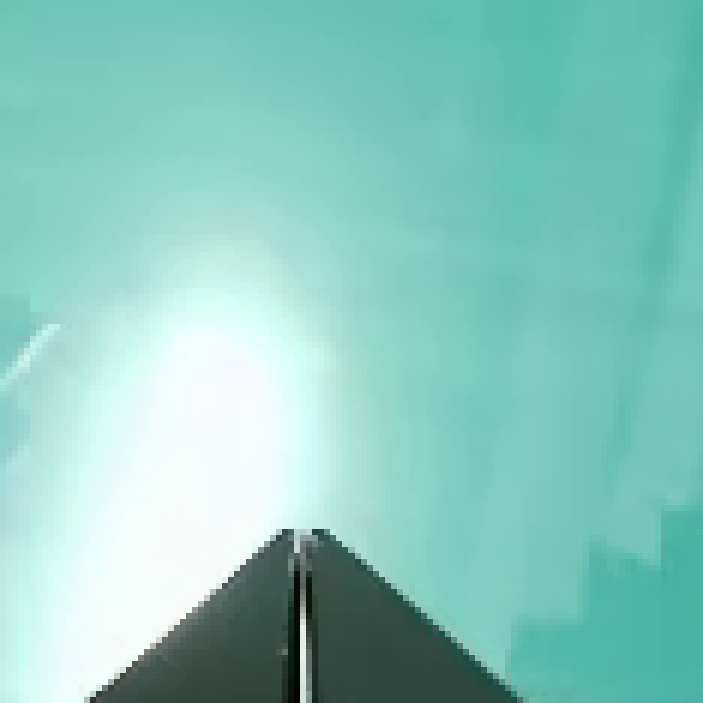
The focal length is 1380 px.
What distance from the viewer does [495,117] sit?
0.397 meters

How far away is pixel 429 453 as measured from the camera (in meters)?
0.389

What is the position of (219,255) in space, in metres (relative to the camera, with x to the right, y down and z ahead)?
(-0.039, -0.029, 0.410)

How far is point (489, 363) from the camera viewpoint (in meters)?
0.389

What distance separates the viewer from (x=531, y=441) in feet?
1.260

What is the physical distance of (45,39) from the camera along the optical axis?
43.2cm

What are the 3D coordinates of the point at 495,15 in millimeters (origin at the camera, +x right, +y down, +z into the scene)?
(41, -97, 401)

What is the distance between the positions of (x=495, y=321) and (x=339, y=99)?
81 millimetres

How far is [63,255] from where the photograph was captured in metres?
0.420

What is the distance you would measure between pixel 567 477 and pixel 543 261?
6.0 cm

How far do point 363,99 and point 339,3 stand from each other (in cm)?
3.1

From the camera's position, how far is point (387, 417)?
0.393 m

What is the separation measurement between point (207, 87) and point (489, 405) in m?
0.130

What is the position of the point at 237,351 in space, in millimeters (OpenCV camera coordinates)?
(-34, 0, 405)

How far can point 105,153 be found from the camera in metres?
0.422

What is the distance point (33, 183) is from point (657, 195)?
188mm

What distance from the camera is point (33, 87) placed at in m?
0.431
